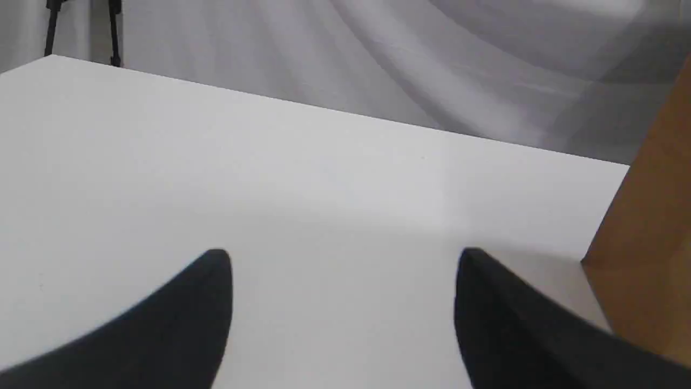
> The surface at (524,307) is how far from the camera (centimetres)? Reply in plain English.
Measured from the camera, the surface at (524,307) is 8.8 cm away.
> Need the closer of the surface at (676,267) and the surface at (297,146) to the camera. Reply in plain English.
Between the surface at (676,267) and the surface at (297,146), the one more in the foreground is the surface at (676,267).
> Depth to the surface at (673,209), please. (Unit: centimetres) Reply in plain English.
Relative to the camera, the surface at (673,209) sits at a depth of 30.3 cm.
